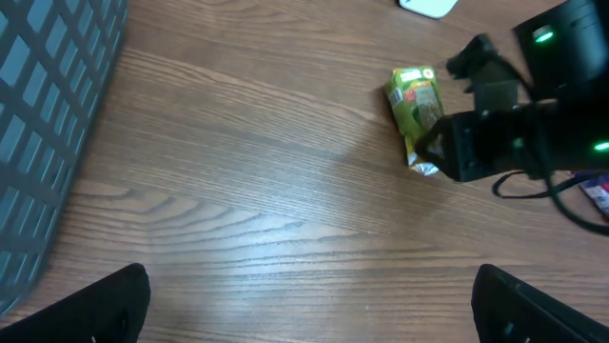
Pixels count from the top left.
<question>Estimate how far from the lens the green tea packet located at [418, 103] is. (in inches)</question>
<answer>15.1 inches</answer>
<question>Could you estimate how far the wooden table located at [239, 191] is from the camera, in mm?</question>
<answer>340 millimeters</answer>
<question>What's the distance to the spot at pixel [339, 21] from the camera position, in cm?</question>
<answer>45.2 centimeters</answer>
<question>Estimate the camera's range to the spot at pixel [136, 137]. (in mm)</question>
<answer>326 millimeters</answer>
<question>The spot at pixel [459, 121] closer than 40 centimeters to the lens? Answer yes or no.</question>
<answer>Yes</answer>
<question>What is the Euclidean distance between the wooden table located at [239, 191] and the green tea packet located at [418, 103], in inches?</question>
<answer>9.5 inches</answer>
